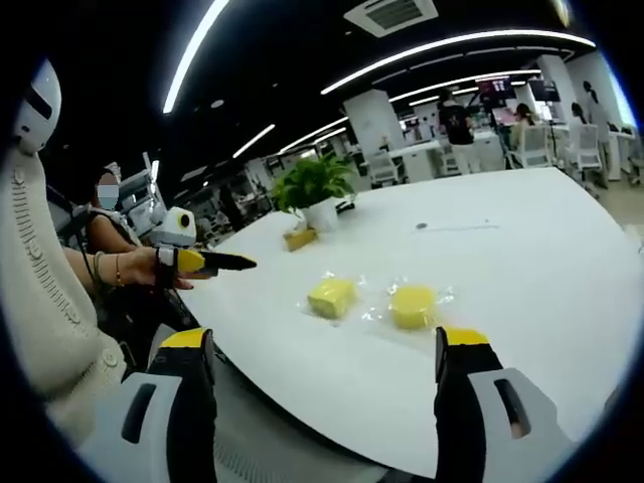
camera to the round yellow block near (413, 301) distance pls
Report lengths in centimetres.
31.4 cm.
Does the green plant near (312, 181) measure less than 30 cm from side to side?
Yes.
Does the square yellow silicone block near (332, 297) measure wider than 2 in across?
Yes.
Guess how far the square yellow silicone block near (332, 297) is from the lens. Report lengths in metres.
0.413 m.
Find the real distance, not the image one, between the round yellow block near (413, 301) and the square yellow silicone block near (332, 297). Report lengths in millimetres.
162 mm.
